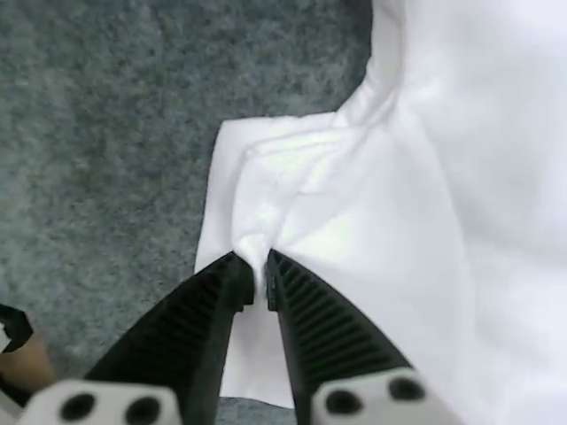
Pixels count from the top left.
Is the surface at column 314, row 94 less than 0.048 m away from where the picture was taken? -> No
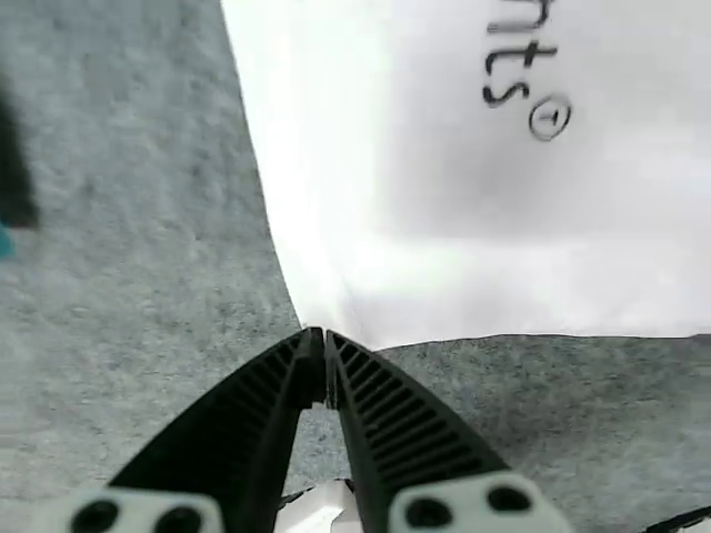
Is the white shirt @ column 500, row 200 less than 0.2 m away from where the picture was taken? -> Yes
